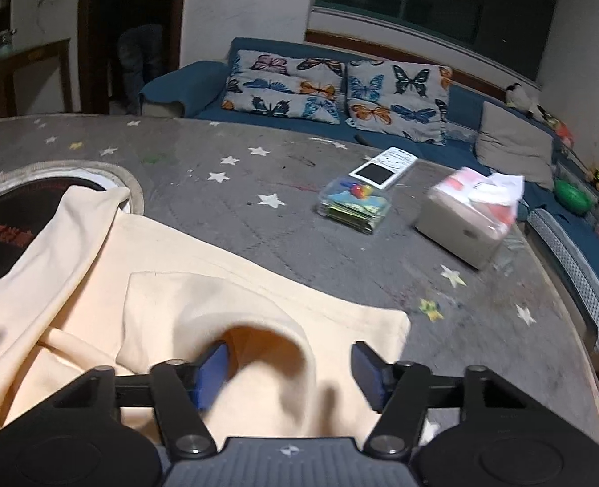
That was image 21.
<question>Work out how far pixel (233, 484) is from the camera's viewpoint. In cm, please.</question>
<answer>about 4.2 centimetres</answer>
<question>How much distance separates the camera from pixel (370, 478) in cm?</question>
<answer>about 4.4 centimetres</answer>
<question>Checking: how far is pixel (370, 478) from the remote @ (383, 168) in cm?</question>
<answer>about 41.0 centimetres</answer>
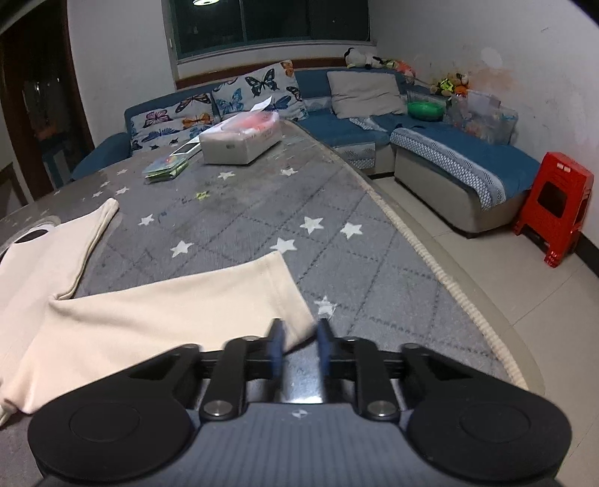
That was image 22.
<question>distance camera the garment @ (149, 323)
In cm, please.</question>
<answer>about 17.2 centimetres</answer>
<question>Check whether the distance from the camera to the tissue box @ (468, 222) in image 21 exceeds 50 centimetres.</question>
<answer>no</answer>
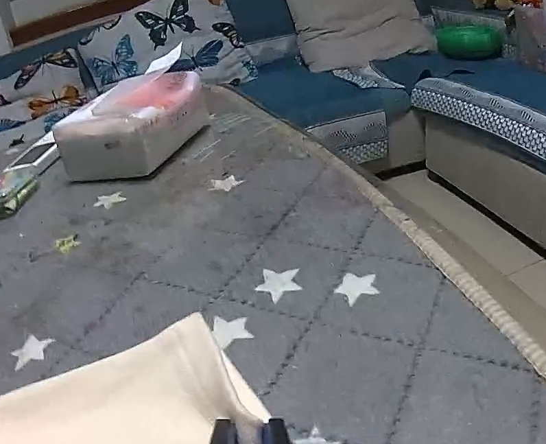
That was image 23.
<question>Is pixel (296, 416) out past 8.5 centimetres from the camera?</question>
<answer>yes</answer>
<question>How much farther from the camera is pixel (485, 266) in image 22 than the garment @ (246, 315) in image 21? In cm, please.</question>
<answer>92.7 centimetres</answer>
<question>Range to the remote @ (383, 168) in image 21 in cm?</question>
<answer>about 41.8 centimetres</answer>
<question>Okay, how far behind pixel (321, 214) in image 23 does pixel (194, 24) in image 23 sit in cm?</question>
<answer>about 159.5 centimetres</answer>
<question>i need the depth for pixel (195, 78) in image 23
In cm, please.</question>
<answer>about 44.8 centimetres</answer>
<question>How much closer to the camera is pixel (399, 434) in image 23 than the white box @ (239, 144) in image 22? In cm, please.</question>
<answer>20.8 centimetres</answer>
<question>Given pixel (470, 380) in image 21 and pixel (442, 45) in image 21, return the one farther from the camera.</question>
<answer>pixel (442, 45) in image 21</answer>
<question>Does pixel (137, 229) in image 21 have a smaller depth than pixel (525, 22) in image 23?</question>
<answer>yes</answer>
